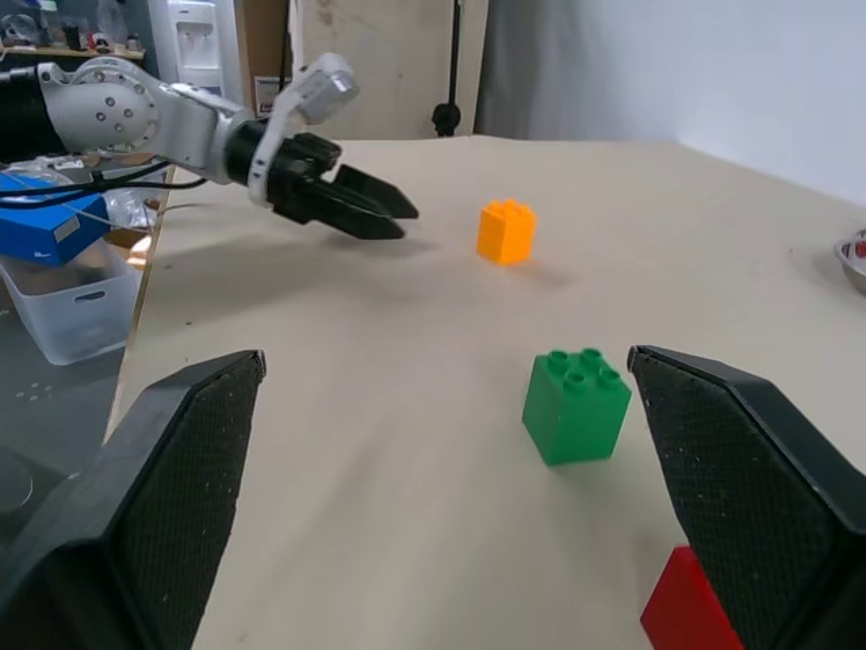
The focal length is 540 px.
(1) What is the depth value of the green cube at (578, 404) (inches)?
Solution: 8.4
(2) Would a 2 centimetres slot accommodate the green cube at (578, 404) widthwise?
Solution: no
